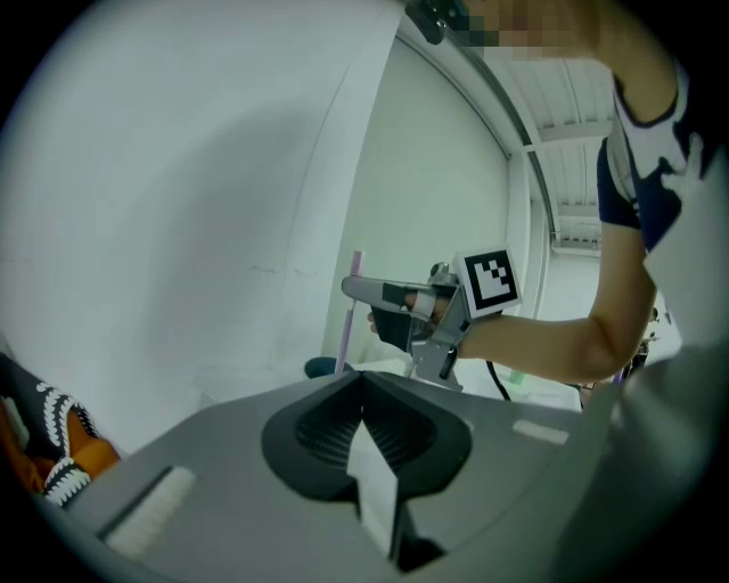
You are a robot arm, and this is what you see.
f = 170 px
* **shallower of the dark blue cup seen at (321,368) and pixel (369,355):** the dark blue cup seen at (321,368)
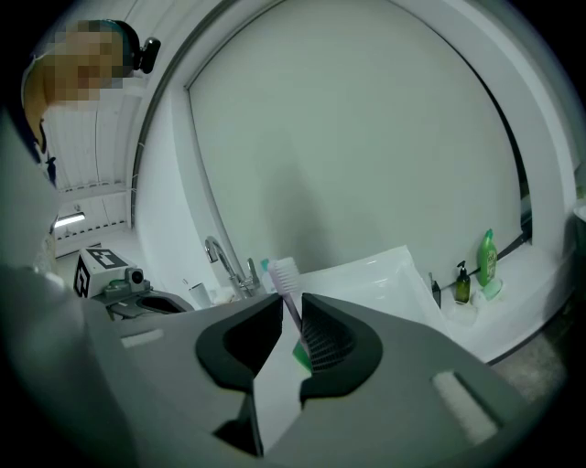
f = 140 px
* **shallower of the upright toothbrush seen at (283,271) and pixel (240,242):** the upright toothbrush seen at (283,271)
